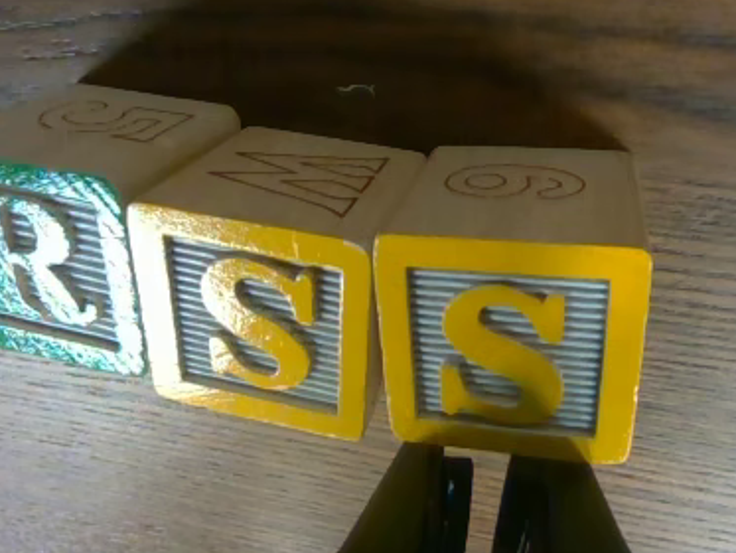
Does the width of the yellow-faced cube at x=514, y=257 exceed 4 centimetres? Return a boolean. False
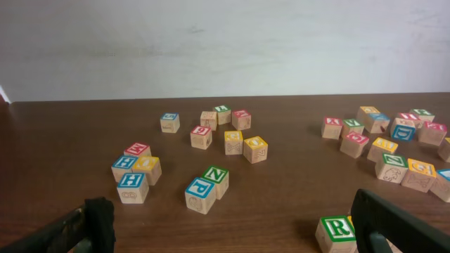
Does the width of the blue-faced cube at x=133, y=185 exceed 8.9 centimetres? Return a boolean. False
